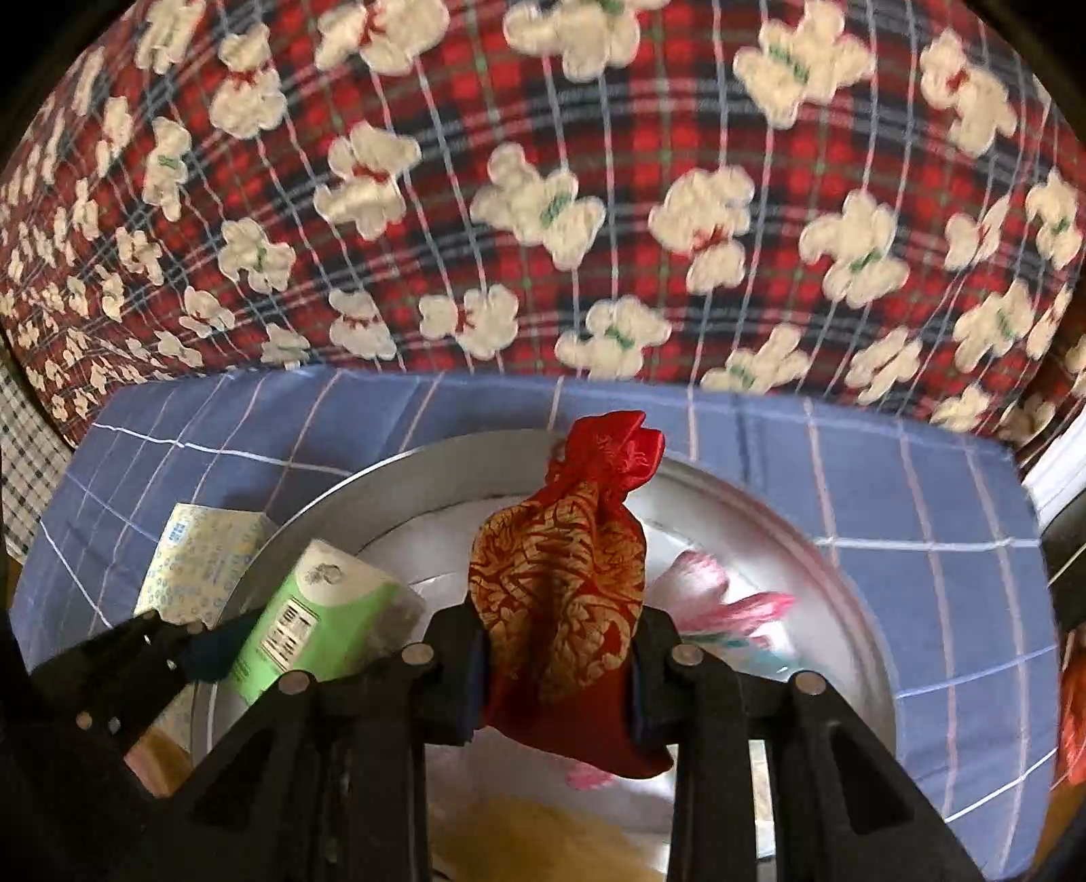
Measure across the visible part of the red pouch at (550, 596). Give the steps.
Physical size ≈ 4.0 cm
Edges: (471, 598), (642, 594)
Size in pixels = √((642 − 471)² + (598 − 594)²) = 171 px
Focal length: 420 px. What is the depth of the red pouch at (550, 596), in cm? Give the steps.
Depth = focal length × physical size ÷ size in pixels = 420 × 4.0 ÷ 171 = 9.8 cm
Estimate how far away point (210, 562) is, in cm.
15.2
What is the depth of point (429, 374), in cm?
30.4
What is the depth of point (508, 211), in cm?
19.7
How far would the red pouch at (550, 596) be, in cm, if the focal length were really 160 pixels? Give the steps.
Depth = focal length × physical size ÷ size in pixels = 160 × 4.0 ÷ 171 = 3.7 cm
